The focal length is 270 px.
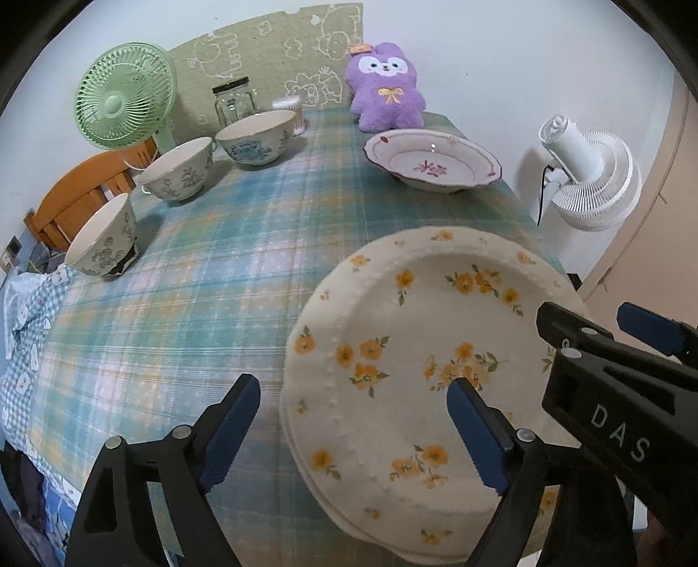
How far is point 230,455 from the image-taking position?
0.075 meters

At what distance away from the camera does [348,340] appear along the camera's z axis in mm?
150

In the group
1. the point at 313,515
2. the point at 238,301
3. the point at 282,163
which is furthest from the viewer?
the point at 282,163

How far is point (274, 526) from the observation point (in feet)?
0.389

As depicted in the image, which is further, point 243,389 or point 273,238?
point 273,238

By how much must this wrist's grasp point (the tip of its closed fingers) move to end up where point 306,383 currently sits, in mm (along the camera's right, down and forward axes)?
(-23, 5, -1)

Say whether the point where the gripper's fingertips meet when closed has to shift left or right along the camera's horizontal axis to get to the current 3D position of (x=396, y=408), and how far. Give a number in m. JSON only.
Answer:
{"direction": "right", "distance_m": 0.025}

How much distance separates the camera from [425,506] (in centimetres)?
9.5

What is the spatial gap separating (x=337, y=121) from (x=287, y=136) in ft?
0.665

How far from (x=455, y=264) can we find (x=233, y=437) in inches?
6.53

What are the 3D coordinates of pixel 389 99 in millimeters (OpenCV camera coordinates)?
(64, -349, 356)

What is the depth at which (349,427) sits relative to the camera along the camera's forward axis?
0.120 m

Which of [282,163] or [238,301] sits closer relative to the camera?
[238,301]

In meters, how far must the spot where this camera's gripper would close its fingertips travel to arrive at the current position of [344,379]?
0.010

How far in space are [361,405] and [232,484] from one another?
0.345 ft

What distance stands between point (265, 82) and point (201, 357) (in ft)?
1.894

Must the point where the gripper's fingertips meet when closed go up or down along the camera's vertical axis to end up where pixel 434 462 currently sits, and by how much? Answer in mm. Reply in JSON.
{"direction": "down", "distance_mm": 50}

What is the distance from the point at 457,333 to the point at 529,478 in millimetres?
124

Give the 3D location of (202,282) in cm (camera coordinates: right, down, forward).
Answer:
(-14.4, -2.1, 23.0)

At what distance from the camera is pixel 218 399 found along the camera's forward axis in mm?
168

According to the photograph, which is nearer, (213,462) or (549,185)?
(213,462)

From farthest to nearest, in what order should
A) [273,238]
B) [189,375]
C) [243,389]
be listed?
1. [273,238]
2. [189,375]
3. [243,389]

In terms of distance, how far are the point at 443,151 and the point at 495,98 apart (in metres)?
0.350

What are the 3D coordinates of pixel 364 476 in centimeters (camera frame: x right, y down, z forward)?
(0.6, 7.8, 10.4)

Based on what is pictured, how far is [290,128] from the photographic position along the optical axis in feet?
1.013

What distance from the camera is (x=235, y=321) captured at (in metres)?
0.203

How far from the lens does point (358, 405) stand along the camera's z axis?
5.31 inches
